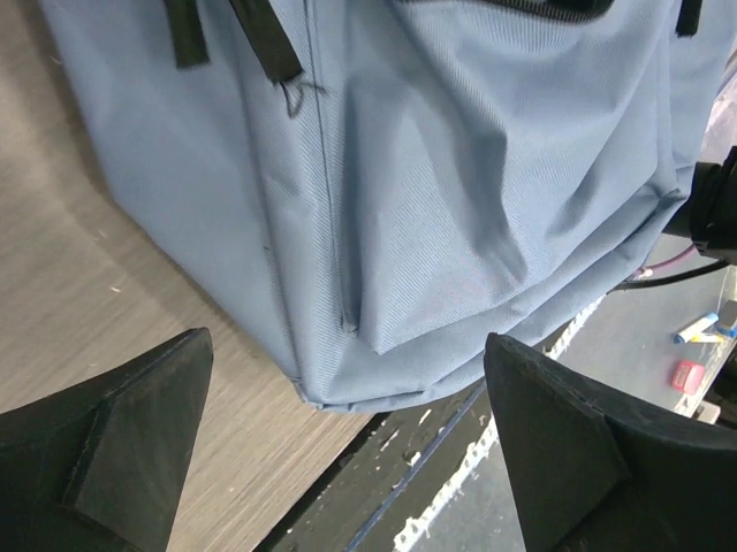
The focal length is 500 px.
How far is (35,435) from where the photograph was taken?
0.069 m

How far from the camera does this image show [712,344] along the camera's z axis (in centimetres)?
77.7

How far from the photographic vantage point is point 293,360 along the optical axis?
0.206m

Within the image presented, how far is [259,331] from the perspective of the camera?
0.640 ft

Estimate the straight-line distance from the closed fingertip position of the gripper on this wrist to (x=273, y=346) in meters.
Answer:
0.061

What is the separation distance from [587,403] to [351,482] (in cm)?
26.7

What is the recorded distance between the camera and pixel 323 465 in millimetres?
304

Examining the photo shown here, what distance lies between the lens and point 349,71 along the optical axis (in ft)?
0.503

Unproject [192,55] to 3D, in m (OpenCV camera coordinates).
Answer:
(-0.047, -0.059, 0.130)

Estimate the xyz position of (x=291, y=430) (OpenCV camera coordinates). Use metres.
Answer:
(-0.044, 0.088, 0.281)

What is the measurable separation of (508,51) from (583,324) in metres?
0.377

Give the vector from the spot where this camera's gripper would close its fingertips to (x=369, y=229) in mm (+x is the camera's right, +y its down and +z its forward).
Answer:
(7, -36, 36)

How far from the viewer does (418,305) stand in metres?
0.210

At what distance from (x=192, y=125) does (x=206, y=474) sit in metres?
0.182

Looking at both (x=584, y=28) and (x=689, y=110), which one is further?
(x=689, y=110)

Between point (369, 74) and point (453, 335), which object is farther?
point (453, 335)

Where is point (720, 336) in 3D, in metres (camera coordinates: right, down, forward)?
(0.527, 0.091, 0.754)

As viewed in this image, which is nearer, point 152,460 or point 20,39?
point 152,460

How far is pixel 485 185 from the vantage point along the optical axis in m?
0.184

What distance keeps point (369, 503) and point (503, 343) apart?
0.255 m

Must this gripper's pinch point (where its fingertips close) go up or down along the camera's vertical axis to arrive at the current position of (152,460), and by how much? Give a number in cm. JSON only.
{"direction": "down", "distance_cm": 2.1}

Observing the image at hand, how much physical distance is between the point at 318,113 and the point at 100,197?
0.096 metres

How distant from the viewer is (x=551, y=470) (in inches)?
3.93

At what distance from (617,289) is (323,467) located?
0.324 m

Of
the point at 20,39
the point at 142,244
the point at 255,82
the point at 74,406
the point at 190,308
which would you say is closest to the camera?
the point at 74,406

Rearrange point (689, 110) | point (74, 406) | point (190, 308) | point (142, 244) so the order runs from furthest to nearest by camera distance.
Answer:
point (689, 110), point (190, 308), point (142, 244), point (74, 406)

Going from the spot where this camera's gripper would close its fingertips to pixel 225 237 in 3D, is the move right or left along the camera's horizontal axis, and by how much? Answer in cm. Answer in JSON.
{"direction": "left", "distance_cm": 4.2}
